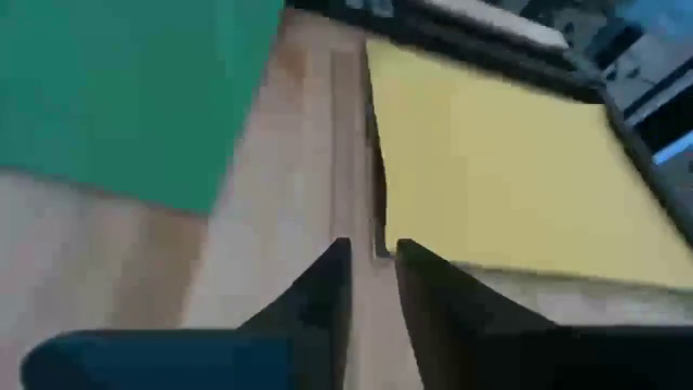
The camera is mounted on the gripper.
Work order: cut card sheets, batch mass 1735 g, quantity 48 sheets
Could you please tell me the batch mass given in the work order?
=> The batch mass in the work order is 1735 g.
In image terms, is the yellow sheet at (498, 184) left of the end effector? Reply YES or NO.
=> NO
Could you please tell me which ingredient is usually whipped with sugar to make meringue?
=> Egg whites
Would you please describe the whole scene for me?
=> The photo looks down at a light wooden surface with a green sheet on the left and a yellow one on the right. Dark gripper fingers reach in from the bottom edge, and there is some dark-edged clutter at the upper right. The picture is rather blurry.
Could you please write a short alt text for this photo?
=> A blurry view past dark gripper fingers of coloured sheets on a wooden surface.
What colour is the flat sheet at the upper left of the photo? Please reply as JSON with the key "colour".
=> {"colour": "green"}
